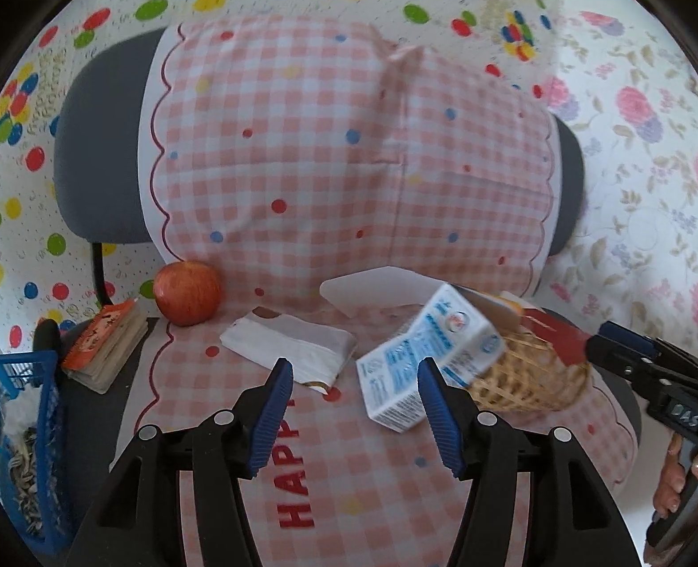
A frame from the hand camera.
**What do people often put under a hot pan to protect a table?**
A trivet or heatproof mat

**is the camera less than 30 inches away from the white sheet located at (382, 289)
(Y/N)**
Y

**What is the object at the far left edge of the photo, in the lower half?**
It is a blue plastic basket with things inside it.

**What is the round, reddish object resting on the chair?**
A red apple

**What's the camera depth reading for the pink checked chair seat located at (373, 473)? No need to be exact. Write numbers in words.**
six inches

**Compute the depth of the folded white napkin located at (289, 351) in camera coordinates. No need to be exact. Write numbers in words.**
nine inches

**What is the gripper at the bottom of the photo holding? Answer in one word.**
Nothing

